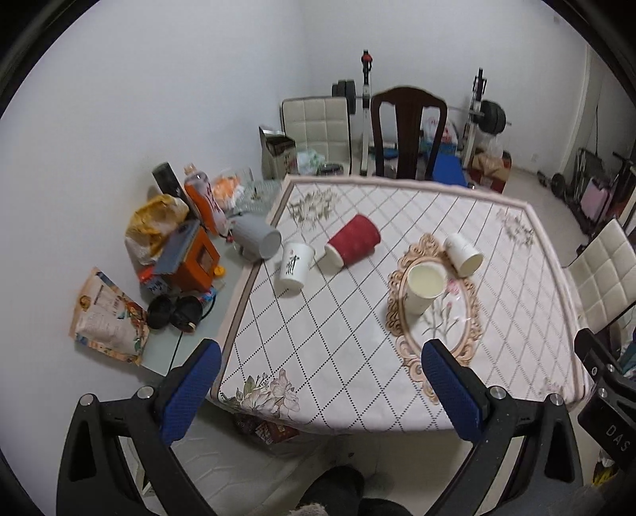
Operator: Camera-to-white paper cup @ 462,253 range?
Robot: ~49.3 cm
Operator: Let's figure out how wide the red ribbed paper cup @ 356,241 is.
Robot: ~8.6 cm
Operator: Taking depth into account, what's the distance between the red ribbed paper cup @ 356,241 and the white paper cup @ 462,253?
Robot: ~25.1 cm
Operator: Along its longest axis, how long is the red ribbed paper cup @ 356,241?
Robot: ~12.7 cm
